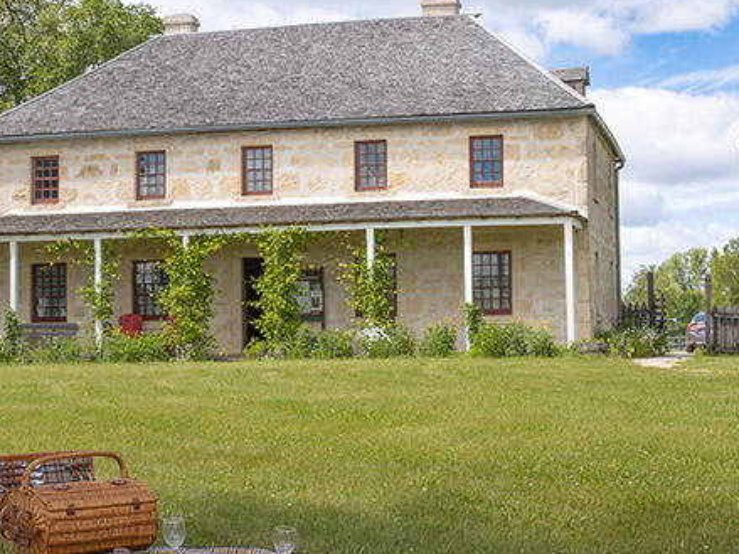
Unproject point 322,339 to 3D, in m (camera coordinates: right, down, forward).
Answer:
(-0.96, 1.26, 21.05)

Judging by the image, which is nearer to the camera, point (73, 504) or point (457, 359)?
point (73, 504)

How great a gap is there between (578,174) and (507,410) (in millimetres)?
12588

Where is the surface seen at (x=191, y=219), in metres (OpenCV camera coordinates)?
(-4.01, -1.29, 23.18)

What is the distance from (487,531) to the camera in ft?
21.2

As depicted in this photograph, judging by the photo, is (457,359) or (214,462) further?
(457,359)

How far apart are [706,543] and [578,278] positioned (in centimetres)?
1771

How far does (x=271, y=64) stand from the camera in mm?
26423

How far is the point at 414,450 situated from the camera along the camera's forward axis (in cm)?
931

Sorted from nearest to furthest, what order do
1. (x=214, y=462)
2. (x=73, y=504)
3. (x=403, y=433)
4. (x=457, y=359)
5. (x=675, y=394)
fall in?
(x=73, y=504) < (x=214, y=462) < (x=403, y=433) < (x=675, y=394) < (x=457, y=359)

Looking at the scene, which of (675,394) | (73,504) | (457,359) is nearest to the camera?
(73,504)

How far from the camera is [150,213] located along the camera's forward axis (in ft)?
79.3

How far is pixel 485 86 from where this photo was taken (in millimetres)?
24308

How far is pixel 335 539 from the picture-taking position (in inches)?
241

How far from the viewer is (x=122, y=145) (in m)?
24.9

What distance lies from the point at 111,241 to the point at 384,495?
57.5 feet

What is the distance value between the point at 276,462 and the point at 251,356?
13.7 meters

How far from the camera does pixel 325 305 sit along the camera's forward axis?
79.3ft

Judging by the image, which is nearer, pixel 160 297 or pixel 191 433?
pixel 191 433

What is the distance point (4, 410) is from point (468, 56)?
1669 centimetres

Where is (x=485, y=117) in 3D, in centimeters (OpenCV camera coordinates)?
(259, -358, 2351)

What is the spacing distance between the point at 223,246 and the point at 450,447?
15.9 m

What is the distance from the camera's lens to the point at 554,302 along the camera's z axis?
23.5 meters
